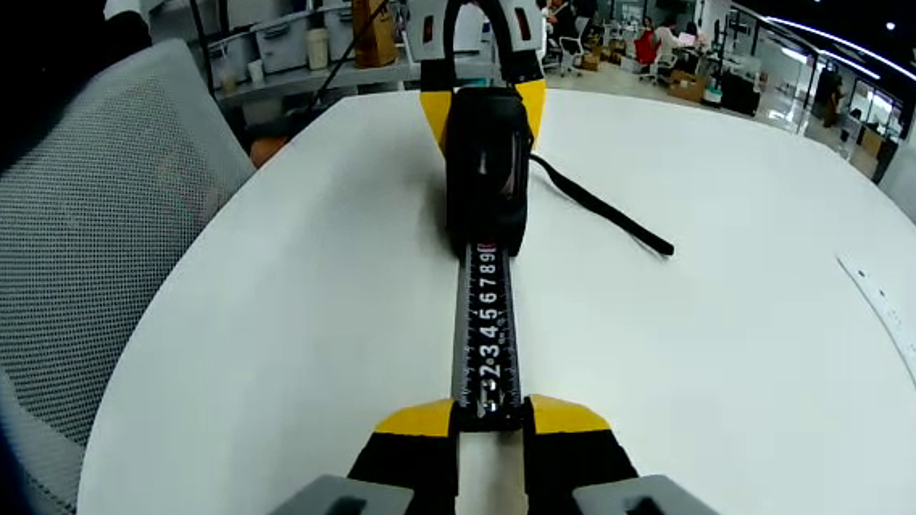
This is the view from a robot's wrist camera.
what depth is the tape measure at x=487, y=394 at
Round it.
~12 cm
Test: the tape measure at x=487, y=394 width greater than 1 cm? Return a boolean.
True
